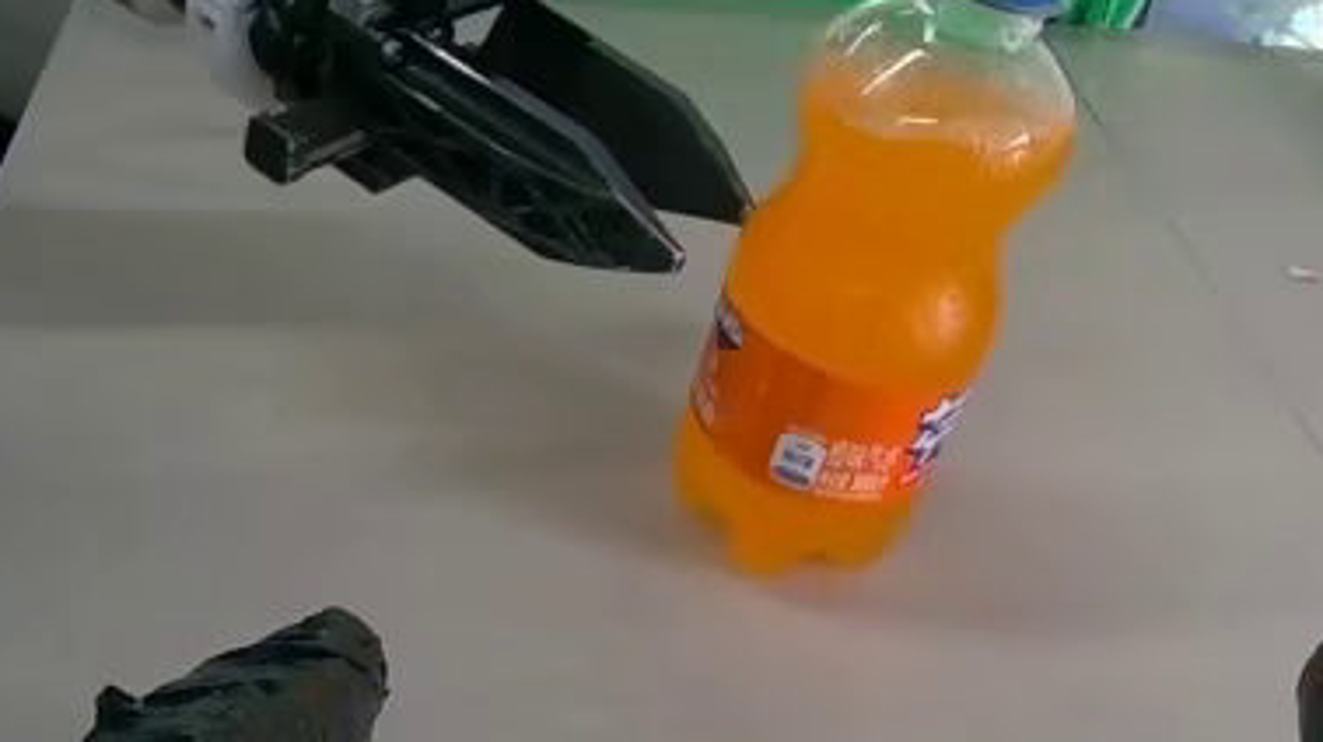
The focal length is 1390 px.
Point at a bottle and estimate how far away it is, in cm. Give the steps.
Location: (873, 264)
Opposite edges: (780, 179), (1004, 270)
Apparent size = √((1004 - 780)² + (270 - 179)²) = 242 px
True size ≈ 4.9 cm
Depth = focal length · true size / apparent size = 1390 · 4.9 / 242 = 28.1 cm
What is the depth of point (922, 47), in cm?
25.1
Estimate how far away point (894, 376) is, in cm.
28.5
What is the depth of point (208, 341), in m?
0.359
